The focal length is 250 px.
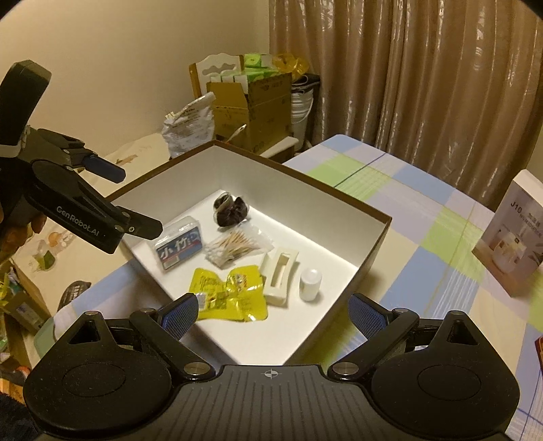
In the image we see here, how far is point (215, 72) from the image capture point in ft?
3.836

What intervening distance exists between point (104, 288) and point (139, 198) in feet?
0.528

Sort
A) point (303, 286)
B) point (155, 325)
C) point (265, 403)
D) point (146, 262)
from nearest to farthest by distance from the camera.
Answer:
1. point (265, 403)
2. point (155, 325)
3. point (303, 286)
4. point (146, 262)

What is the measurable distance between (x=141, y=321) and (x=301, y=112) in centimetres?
156.7

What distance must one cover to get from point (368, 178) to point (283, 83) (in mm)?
924

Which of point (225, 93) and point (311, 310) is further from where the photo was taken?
point (225, 93)

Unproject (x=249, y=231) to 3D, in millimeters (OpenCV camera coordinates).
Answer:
(-34, -4, 414)

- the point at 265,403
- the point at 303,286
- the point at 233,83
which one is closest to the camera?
the point at 265,403

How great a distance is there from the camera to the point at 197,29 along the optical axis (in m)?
1.156

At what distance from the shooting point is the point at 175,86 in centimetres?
131.7

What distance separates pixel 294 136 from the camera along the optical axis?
1.552 metres

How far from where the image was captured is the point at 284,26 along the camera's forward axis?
4.457ft

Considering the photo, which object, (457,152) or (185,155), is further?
(457,152)

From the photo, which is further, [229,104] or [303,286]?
[229,104]

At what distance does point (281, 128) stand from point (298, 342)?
50.57 inches

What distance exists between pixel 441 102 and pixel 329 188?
4.311 feet

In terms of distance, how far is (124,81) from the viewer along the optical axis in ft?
3.516

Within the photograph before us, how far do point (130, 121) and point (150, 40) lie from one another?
527 mm

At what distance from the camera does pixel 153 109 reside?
1315mm

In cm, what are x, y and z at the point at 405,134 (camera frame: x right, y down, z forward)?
(83.7, -61.6, 130.5)

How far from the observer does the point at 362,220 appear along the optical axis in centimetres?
31.9

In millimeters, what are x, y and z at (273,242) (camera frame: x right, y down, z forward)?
(4, 14, 413)

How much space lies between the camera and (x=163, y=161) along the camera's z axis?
114.5cm
